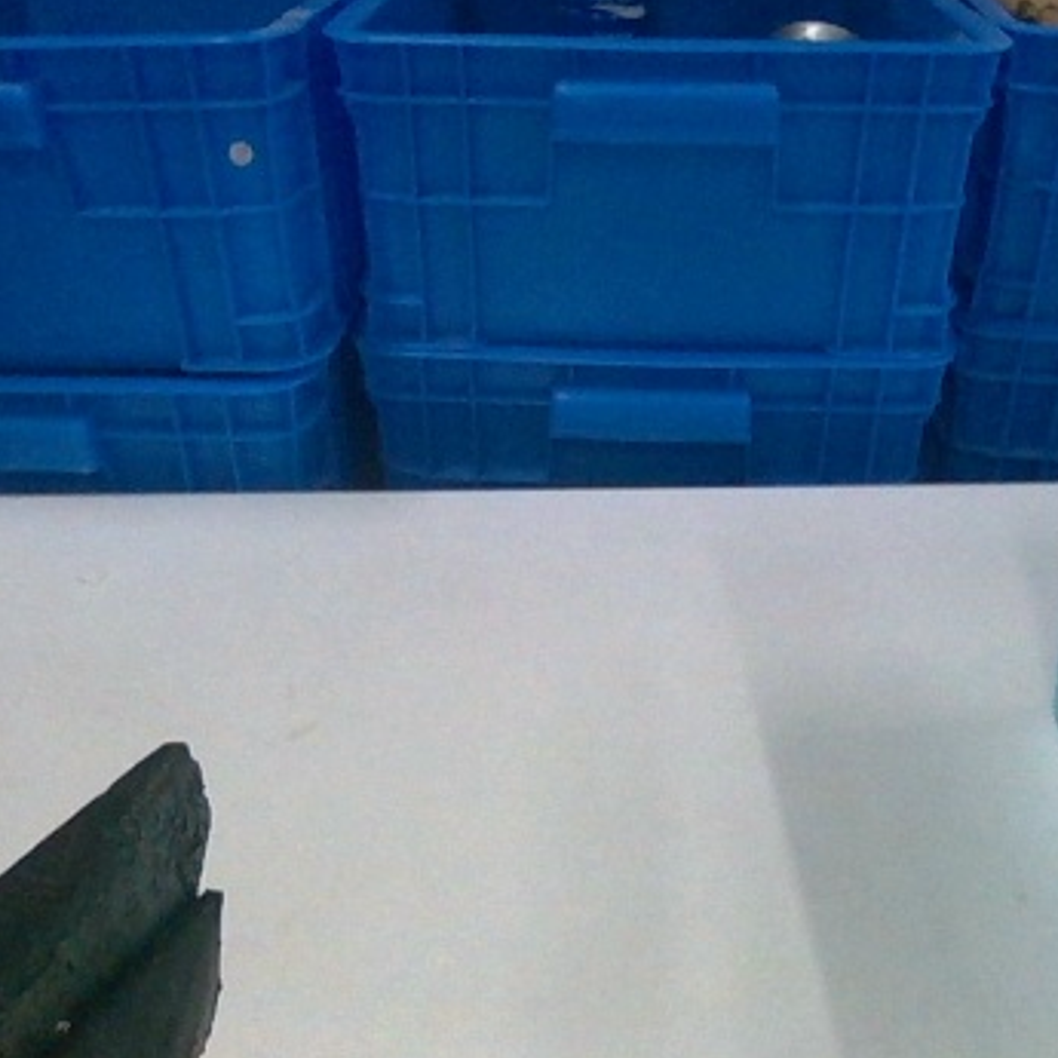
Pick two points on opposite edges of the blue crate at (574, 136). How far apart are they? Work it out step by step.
Real size: about 28.5 cm
Endpoints: (360, 136), (973, 136)
Size in pixels = 973 - 360 = 613 px
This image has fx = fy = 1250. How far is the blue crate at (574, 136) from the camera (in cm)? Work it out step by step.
Distance from the camera = focal length * real size / size in pixels = 1250 * 28.5 / 613 = 58.1 cm
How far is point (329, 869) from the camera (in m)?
0.41
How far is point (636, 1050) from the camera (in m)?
0.35
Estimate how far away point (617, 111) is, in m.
0.55
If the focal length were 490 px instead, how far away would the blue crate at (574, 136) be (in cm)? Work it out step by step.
Distance from the camera = focal length * real size / size in pixels = 490 * 28.5 / 613 = 22.8 cm
